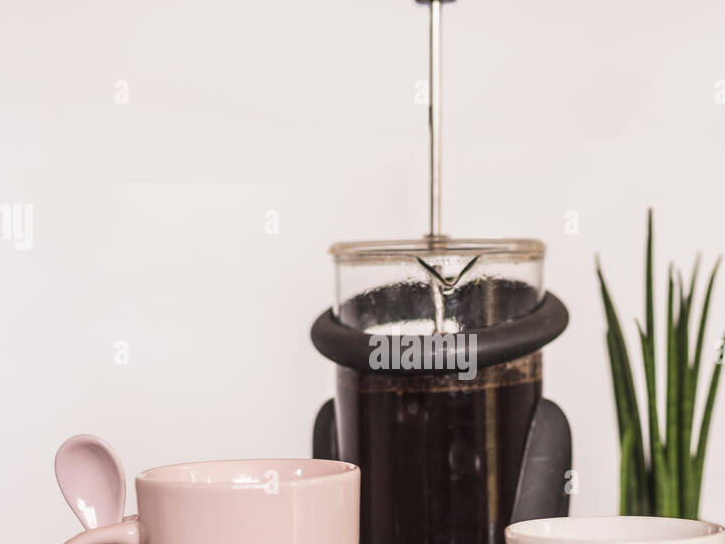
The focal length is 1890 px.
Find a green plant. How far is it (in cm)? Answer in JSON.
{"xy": [668, 453], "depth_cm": 77.0}
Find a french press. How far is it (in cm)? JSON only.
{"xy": [440, 385], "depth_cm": 70.6}
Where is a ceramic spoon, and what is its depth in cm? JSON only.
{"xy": [92, 511], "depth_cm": 65.2}
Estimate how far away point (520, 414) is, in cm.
72.3
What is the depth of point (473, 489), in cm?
71.0
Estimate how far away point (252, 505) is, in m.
0.59
